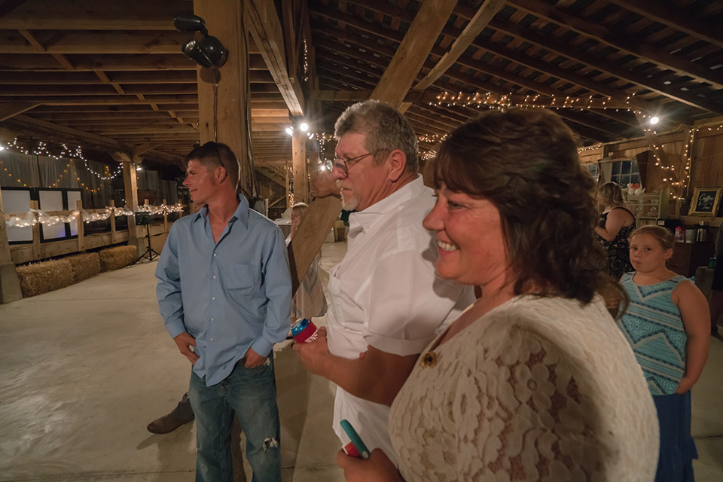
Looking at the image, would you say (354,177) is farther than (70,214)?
No

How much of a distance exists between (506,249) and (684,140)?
8.88m

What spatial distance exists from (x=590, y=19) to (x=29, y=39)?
289 inches

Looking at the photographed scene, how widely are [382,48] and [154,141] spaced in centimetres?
854

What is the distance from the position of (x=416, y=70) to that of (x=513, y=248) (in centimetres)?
232

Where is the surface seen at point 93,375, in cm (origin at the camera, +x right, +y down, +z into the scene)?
(-307, 154, 374)

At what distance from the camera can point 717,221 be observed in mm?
5977

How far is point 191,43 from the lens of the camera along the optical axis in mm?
1811

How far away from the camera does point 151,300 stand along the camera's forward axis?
6508mm

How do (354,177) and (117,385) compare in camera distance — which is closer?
(354,177)

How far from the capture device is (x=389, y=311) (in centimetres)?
102

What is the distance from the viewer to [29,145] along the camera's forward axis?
9.51 metres

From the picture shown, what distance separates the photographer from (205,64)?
188 cm

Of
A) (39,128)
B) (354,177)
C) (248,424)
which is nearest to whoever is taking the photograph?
(354,177)

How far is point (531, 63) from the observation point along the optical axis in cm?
580

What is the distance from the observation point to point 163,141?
10.5 meters

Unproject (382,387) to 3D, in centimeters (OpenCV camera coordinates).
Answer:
(7, 47, 106)

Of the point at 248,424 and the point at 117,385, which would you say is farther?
the point at 117,385

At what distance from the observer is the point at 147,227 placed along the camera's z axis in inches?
474

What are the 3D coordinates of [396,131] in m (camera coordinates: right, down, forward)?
(0.16, -0.49, 1.46)

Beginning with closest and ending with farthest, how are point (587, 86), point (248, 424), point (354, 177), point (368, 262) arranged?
point (368, 262)
point (354, 177)
point (248, 424)
point (587, 86)

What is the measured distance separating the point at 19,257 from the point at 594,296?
10304mm

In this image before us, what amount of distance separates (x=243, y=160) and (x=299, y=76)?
3261 millimetres
